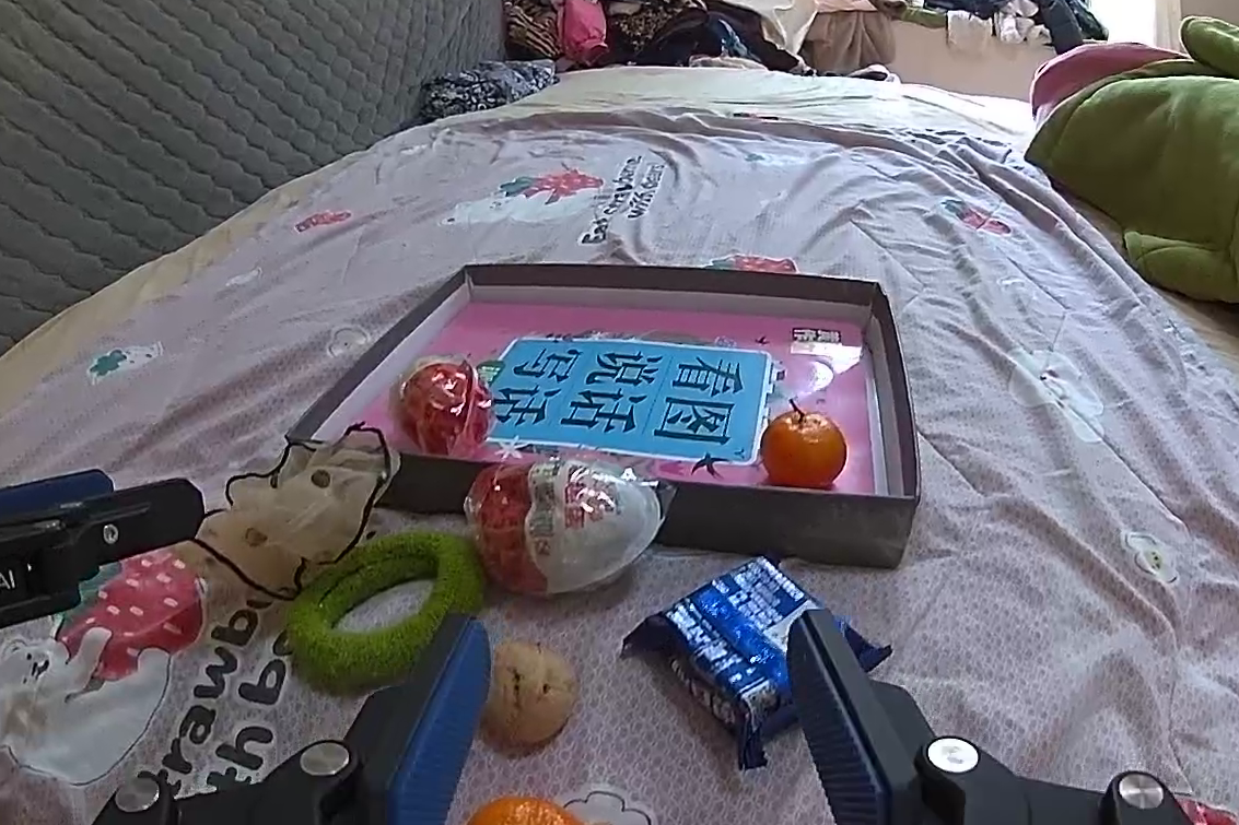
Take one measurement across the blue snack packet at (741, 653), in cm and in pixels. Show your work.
Physical span ≈ 5.2 cm
Opposite edges: (697, 698), (803, 590)
Apparent span = √((803 − 697)² + (698 − 590)²) = 151 px
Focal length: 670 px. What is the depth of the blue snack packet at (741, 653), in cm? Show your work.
Distance = focal length × physical span / apparent span = 670 × 5.2 / 151 = 23.1 cm
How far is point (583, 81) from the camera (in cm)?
146.2
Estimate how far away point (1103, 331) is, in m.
0.422
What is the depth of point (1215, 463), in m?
0.281
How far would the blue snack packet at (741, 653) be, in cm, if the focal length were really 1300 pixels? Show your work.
Distance = focal length × physical span / apparent span = 1300 × 5.2 / 151 = 44.8 cm
